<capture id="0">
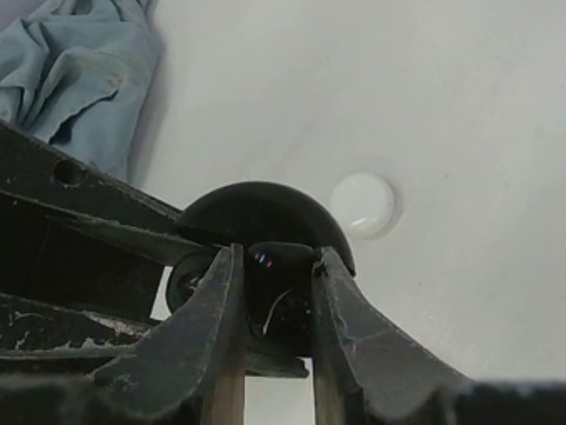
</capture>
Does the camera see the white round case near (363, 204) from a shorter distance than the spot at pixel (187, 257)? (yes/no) no
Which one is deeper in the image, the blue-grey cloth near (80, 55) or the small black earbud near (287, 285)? blue-grey cloth
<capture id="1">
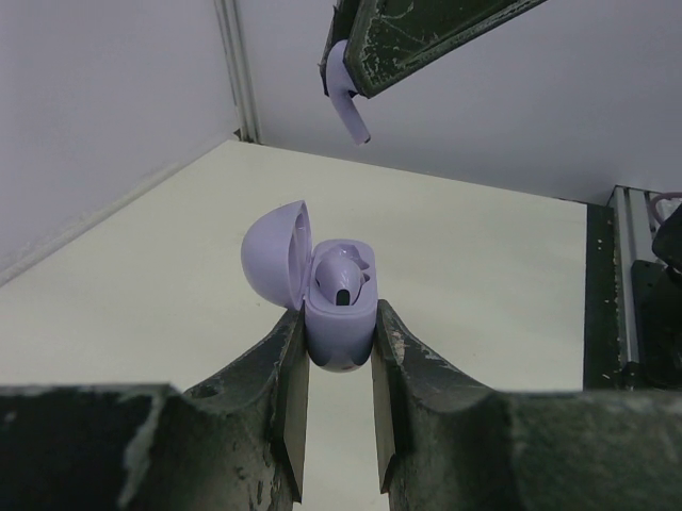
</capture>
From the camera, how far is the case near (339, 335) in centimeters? 10.9
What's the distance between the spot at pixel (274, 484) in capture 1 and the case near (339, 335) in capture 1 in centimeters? 4.5
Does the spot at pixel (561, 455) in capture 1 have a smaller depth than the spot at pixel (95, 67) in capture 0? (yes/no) yes
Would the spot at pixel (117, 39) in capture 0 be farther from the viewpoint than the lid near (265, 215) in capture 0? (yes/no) yes
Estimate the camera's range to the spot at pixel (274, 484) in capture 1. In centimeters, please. 6.9
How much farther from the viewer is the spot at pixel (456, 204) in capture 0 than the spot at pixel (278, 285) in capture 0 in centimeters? 31.3
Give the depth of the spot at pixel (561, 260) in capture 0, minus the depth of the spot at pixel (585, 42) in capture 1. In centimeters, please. -17.7
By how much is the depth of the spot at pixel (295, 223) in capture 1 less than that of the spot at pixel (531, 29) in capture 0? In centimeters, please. 36.0
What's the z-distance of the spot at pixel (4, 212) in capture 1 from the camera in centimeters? 53.4
